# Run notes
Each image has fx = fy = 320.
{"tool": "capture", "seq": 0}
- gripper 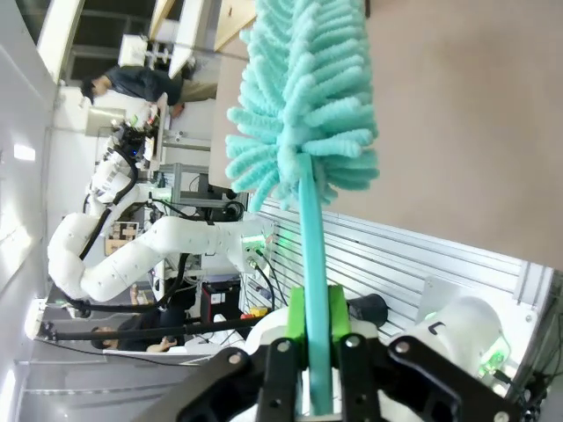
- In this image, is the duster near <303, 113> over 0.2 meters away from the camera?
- No.
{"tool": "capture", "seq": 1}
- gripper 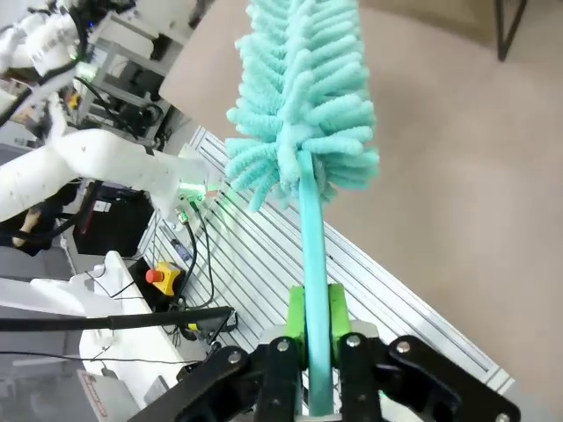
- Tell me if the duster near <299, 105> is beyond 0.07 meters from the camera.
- Yes.
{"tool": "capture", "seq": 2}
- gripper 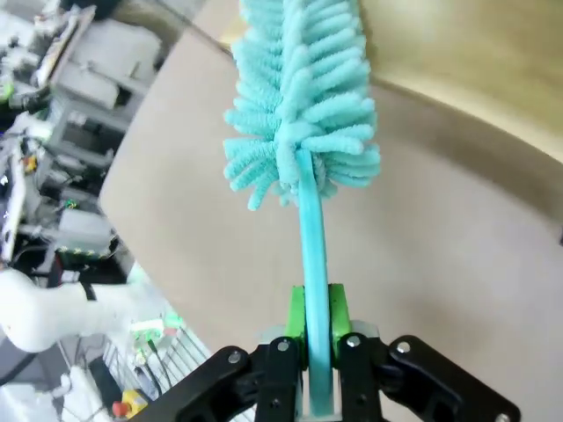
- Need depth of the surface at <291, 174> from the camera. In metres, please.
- 0.137 meters.
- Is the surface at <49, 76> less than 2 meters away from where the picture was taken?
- Yes.
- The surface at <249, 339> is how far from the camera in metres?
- 0.399 meters.
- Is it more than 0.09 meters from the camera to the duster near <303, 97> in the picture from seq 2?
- Yes.
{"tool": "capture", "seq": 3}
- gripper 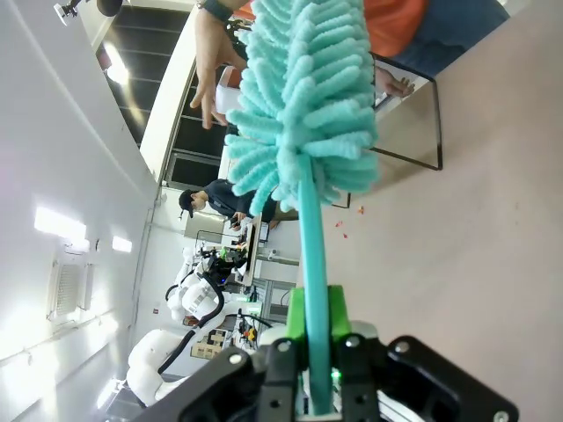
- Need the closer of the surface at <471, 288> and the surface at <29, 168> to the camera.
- The surface at <471, 288>.
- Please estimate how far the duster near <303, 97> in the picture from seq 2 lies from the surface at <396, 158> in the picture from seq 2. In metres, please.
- 0.223 meters.
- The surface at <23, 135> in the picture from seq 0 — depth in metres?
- 3.242 meters.
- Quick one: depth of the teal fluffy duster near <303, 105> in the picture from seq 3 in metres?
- 0.139 meters.
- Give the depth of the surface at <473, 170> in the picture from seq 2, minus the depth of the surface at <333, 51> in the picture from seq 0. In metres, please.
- 0.138 meters.
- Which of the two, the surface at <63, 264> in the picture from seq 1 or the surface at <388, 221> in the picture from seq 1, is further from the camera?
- The surface at <63, 264> in the picture from seq 1.
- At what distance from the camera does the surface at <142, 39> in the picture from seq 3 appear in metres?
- 5.271 meters.
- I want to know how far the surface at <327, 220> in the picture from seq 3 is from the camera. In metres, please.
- 1.034 meters.
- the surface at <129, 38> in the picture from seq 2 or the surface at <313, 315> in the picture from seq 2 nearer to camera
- The surface at <313, 315> in the picture from seq 2.
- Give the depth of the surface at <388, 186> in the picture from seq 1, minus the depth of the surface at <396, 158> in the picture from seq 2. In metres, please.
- 0.118 meters.
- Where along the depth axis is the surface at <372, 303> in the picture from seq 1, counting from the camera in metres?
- 0.555 meters.
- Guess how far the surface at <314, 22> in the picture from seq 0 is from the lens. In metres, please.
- 0.146 meters.
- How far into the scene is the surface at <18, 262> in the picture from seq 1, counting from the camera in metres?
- 2.473 meters.
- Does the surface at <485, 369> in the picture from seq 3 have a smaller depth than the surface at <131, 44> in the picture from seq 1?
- Yes.
